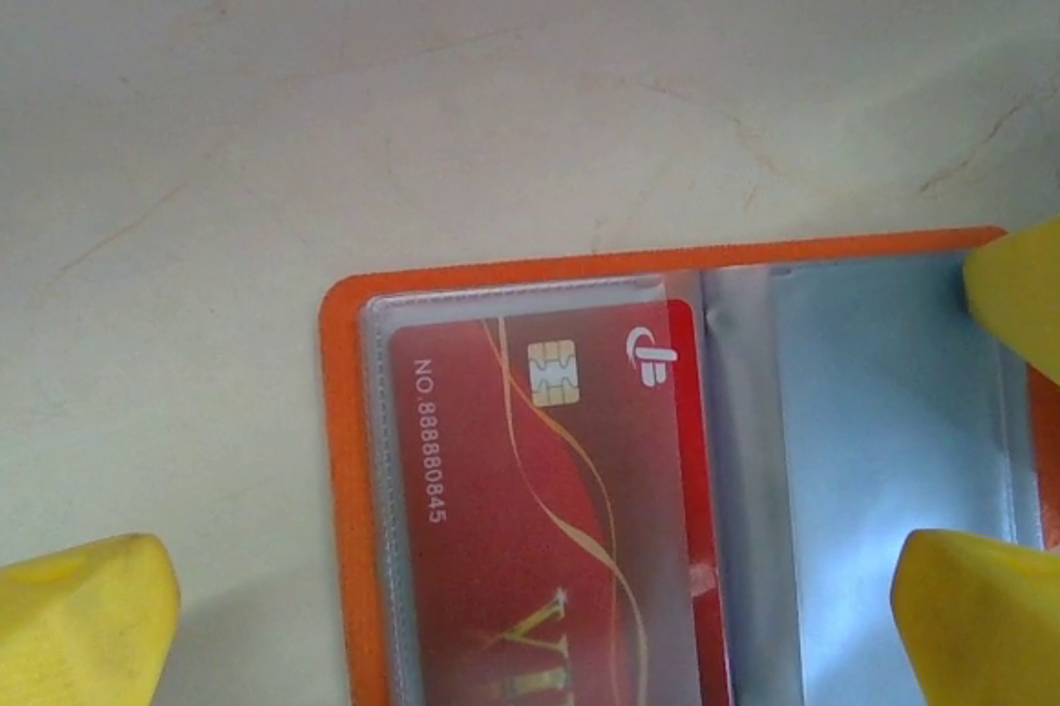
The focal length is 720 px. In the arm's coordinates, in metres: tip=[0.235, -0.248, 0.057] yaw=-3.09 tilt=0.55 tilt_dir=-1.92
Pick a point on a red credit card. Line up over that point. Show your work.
Red credit card: at (536, 542)
Where the gripper would land: (486, 511)
Offset right in the image ≈ 0.009 m
Offset up in the image ≈ -0.005 m
Image right, in the arm's axes = (cos(yaw), sin(yaw)) = (cos(-3.09), sin(-3.09)) = (-0.999, -0.052)
Image up, in the arm's axes = (-sin(yaw), cos(yaw)) = (0.052, -0.999)
Move = offset right × image right + offset up × image up = 0.009 × (-0.999, -0.052) + (-0.005) × (0.052, -0.999) = (-0.009, 0.005) m
New position = tip + move = (0.235, -0.248) + (-0.009, 0.005) = (0.226, -0.243) m
Length of the move = √((-0.009)² + 0.005²) = 0.010 m
Lined up before the move (within 0.02 m)? 0.010 < 0.02, so yes
